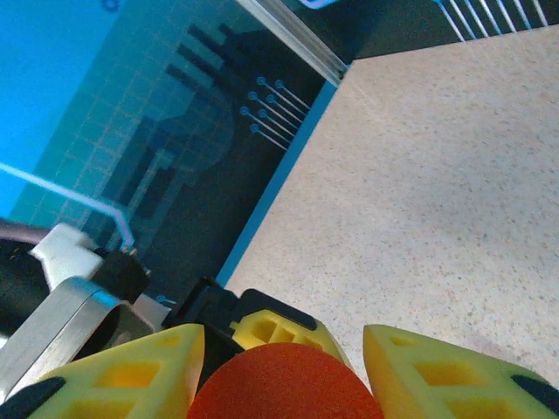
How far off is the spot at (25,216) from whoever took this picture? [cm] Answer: roughly 59.6 cm
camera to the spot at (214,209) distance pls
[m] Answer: roughly 0.756 m
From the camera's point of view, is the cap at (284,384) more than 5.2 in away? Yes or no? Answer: no
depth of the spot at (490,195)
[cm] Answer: roughly 37.4 cm
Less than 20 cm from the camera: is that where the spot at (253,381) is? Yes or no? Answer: yes
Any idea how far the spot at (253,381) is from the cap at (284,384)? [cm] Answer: roughly 0.7 cm
